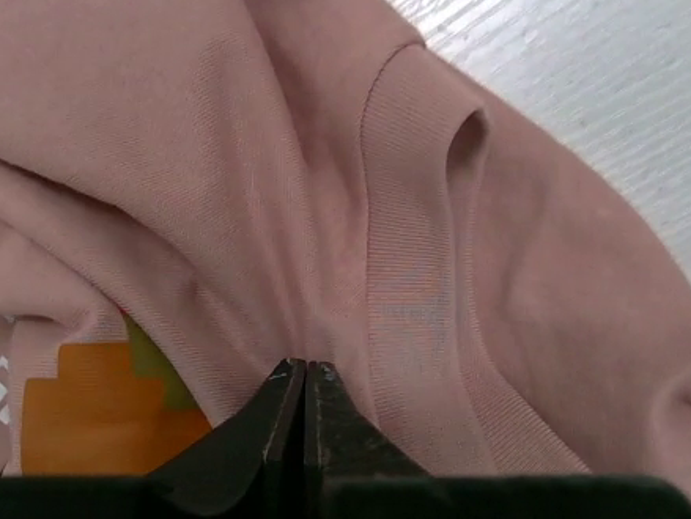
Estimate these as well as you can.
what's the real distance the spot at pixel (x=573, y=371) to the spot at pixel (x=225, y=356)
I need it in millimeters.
~80 mm

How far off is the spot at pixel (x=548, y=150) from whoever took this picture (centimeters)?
~14.6 cm

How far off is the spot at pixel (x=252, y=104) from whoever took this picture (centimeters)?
~14.2 cm

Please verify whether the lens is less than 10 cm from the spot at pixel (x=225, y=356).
no

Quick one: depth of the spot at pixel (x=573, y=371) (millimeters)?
~141 mm

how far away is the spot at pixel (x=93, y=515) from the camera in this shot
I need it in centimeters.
~3.1 cm

